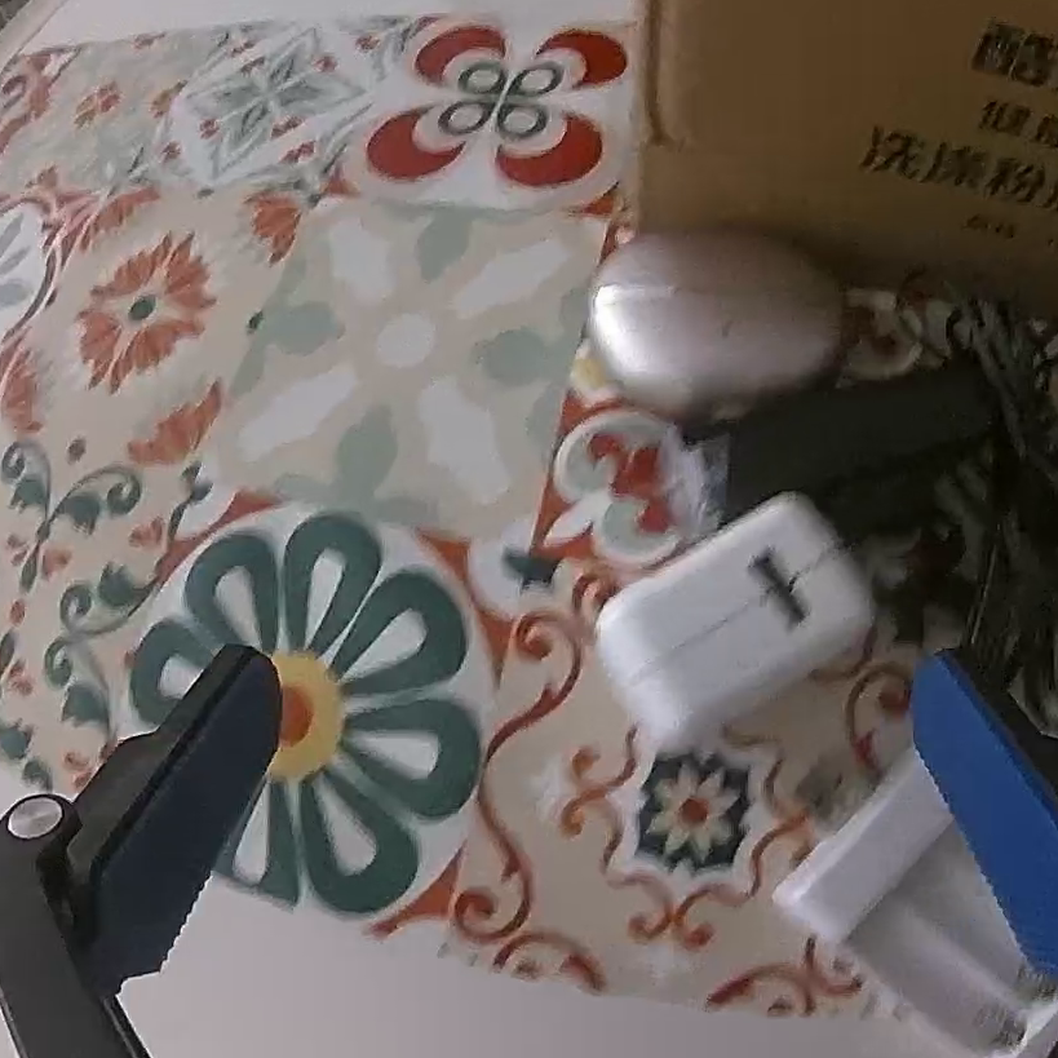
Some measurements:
answer left or right: which way must the white charger block at <700, 640> move to be horizontally centred in the image?
Answer:
left
Robot gripper fingers open to 2.2 inches: is the white charger block at <700, 640> too wide to fit between them? Reply YES or NO.
Answer:
NO
